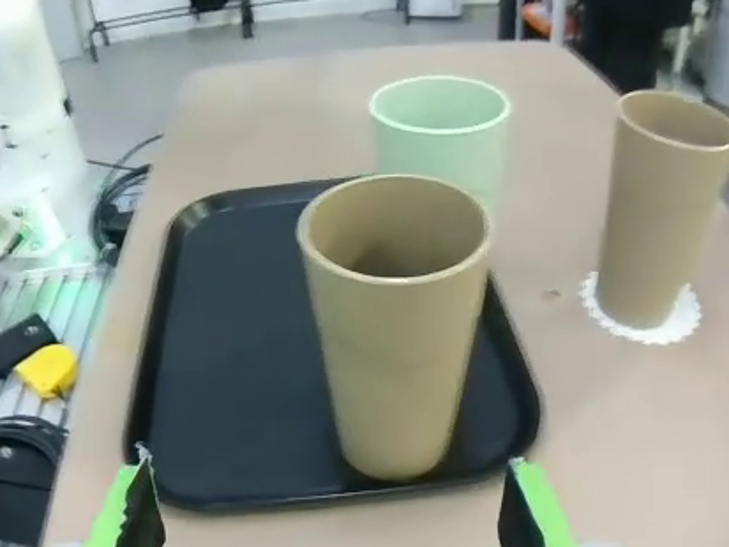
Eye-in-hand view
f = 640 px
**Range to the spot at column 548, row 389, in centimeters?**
40.9

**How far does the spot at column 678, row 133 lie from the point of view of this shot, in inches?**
16.0

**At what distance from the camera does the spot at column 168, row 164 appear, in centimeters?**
67.4

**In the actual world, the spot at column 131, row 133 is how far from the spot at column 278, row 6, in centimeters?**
162.8

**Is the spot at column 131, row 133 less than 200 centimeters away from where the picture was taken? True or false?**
false

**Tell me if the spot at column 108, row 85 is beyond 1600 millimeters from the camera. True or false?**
true

